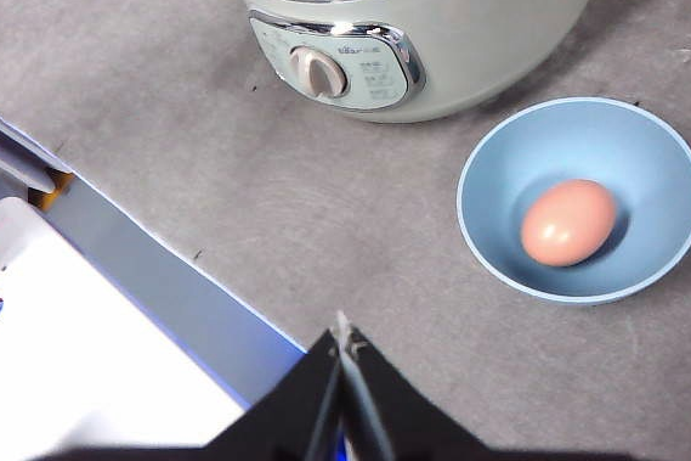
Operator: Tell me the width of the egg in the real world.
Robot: 5.6 centimeters
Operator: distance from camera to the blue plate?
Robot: 32.2 centimeters
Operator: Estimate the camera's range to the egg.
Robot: 30.5 centimeters
